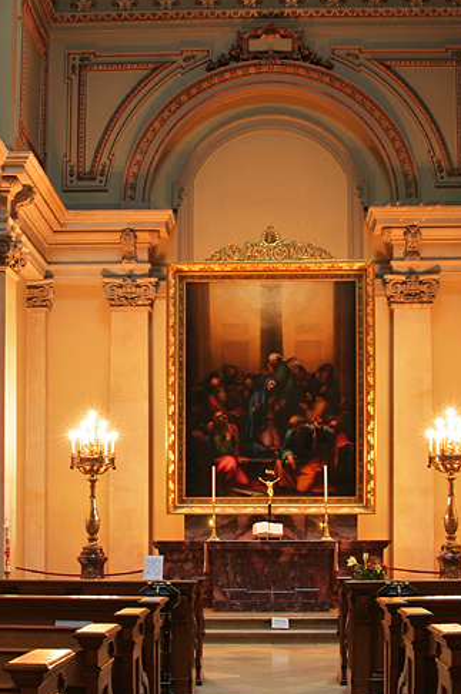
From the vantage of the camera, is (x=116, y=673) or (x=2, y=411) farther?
(x=2, y=411)

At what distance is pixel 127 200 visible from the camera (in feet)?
61.0

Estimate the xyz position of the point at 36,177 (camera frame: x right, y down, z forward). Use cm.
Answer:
(-238, -208, 1537)

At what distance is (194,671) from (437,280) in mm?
7845

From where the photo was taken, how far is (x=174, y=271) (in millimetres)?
18571

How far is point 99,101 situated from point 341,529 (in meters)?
7.22

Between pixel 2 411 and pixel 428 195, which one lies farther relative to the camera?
pixel 428 195

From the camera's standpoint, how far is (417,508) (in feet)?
57.5

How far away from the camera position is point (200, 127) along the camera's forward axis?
62.5 ft

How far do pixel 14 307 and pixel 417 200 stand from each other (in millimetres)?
6083

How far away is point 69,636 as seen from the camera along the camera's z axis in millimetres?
6370

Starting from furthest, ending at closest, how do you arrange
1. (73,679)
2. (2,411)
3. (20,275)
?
(20,275) > (2,411) > (73,679)

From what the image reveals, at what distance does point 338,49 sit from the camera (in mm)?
18637

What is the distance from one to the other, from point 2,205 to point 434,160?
6.91m

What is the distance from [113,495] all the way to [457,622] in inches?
430

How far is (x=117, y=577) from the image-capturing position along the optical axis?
16996 mm

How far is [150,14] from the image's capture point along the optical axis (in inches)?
735

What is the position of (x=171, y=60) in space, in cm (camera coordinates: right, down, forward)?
(-88, -431, 1874)

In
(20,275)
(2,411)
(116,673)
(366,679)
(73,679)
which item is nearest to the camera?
(73,679)

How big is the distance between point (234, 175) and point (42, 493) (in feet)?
18.1

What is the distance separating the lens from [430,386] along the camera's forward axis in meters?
17.8

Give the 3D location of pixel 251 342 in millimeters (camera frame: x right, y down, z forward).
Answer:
(315, -65, 18519)
